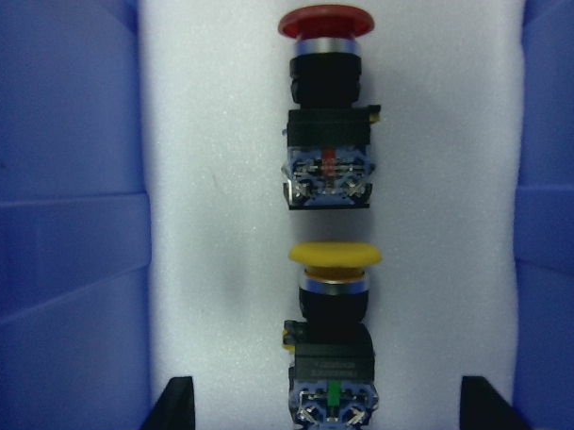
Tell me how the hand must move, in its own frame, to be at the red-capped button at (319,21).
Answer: left: 0.005m, up: 0.133m, forward: 0.018m
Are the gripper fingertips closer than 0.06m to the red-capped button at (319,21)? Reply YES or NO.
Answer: NO
